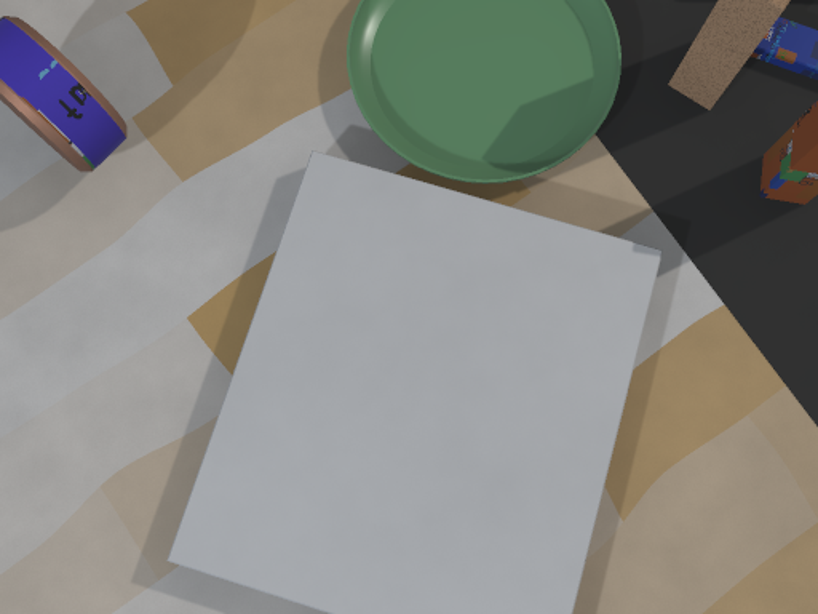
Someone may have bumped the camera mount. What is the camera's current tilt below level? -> 77°
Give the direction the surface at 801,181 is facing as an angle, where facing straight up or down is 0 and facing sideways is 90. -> 90°
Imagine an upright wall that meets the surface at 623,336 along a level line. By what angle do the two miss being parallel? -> 90°
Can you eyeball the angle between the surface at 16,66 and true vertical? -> 84°
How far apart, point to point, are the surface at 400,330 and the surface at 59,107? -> 0.204 m
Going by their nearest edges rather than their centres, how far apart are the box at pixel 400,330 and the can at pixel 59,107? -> 0.097 m
